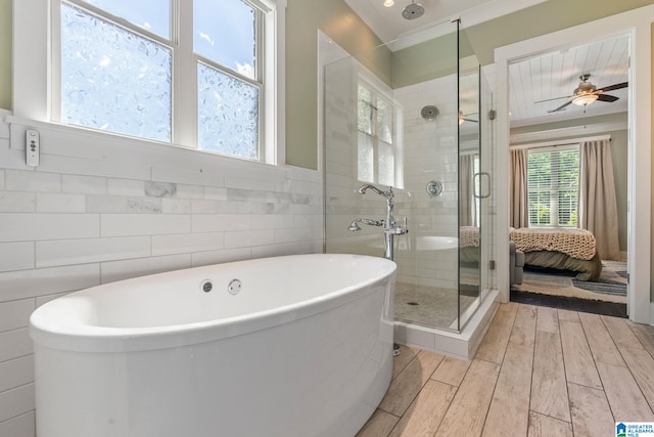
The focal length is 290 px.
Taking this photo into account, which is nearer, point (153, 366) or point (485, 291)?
point (153, 366)

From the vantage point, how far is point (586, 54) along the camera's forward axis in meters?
3.51

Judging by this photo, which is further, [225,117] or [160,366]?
[225,117]

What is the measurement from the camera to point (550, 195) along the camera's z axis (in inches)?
237

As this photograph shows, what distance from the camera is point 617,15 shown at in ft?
7.88

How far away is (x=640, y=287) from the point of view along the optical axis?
2.27 metres

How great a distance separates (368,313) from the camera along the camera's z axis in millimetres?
1146

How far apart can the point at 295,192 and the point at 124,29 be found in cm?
131

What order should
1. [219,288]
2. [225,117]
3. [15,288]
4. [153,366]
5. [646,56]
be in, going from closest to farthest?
1. [153,366]
2. [15,288]
3. [219,288]
4. [225,117]
5. [646,56]

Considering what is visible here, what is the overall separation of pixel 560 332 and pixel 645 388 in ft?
2.37

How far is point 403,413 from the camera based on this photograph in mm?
1227

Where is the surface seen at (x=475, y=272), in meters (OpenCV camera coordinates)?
(1.23, 0.45, 2.41)

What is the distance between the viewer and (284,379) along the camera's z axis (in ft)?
2.61

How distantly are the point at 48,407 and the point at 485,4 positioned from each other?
404cm

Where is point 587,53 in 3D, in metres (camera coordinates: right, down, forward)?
(3.13, -1.98, 3.48)

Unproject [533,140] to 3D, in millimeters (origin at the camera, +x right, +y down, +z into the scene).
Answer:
(4339, -1628, 6078)

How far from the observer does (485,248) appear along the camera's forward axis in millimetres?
2746

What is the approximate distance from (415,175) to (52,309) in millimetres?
2651

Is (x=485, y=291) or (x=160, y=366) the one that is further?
(x=485, y=291)

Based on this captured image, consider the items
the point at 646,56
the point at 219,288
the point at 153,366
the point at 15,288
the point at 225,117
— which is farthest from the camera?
the point at 646,56

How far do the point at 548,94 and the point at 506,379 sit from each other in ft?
16.4

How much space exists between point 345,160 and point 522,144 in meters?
5.47

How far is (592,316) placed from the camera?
239 cm
